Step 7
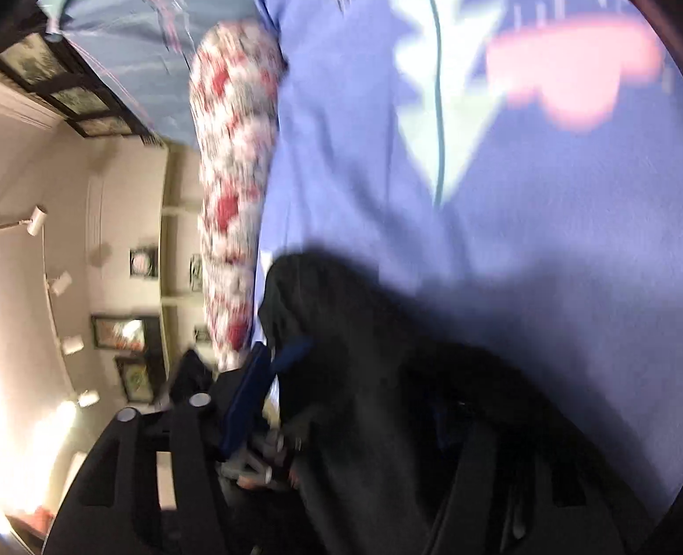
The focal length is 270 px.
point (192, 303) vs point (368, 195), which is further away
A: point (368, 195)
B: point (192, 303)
B
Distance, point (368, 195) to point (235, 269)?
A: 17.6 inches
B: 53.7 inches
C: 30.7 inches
A
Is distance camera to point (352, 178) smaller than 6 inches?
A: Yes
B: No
B
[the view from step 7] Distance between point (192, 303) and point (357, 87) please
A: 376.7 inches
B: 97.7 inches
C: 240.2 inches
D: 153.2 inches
B
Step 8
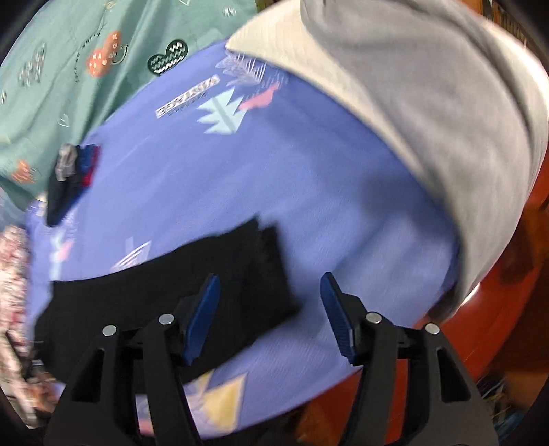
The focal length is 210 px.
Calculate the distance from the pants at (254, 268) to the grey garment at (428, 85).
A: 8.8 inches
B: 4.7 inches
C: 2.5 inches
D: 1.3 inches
A
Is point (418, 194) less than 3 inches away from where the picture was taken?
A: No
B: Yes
A
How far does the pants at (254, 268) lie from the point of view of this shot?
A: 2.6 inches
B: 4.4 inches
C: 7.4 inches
C
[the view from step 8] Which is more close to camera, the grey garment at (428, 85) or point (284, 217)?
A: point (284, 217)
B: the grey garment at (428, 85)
B
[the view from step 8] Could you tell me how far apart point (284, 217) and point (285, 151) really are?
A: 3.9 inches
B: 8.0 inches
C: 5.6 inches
A
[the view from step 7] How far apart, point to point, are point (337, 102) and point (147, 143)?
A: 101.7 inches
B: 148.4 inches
A
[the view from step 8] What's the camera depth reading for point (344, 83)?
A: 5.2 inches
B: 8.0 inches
B
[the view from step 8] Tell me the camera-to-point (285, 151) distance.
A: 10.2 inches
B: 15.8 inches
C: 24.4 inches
A
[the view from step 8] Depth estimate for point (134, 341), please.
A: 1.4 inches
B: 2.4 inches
B
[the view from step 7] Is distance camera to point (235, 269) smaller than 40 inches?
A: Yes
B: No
A
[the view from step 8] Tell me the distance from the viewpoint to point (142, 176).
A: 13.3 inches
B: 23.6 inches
A
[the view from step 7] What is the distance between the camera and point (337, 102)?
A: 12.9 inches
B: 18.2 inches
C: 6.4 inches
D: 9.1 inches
D
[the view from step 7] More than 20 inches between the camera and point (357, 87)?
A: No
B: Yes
A
